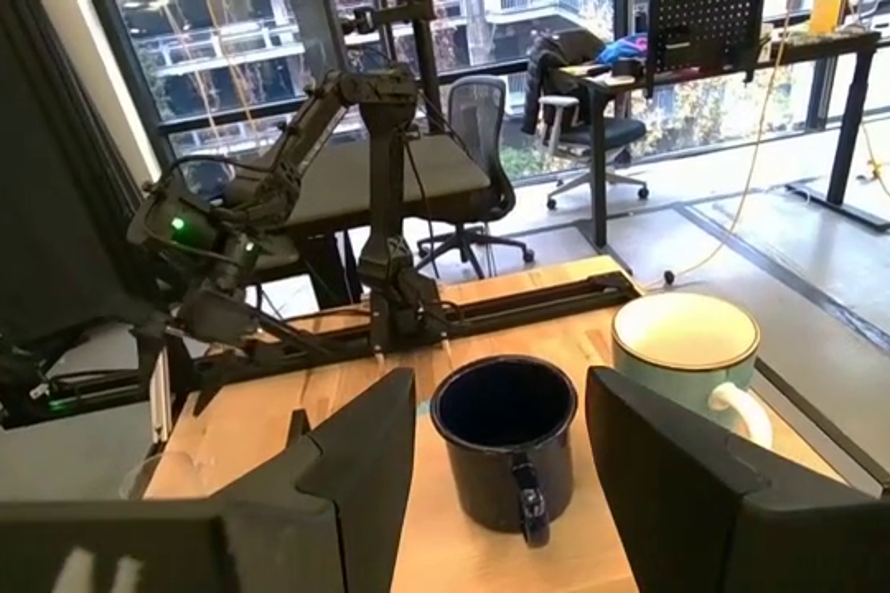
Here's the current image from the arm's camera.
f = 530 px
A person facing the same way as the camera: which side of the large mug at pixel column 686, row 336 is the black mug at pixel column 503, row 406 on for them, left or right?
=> left
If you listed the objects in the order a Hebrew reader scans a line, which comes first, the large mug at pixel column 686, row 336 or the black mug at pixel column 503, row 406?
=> the large mug
